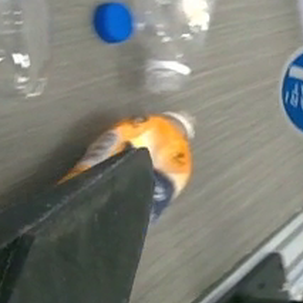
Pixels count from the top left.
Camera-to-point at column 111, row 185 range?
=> The point at column 111, row 185 is at a depth of 13 cm.
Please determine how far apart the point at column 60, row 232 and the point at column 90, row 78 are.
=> Straight-line distance, the point at column 60, row 232 to the point at column 90, row 78: 36 cm.
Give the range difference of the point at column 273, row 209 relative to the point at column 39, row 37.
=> The depth of the point at column 273, row 209 exceeds that of the point at column 39, row 37 by 29 cm.
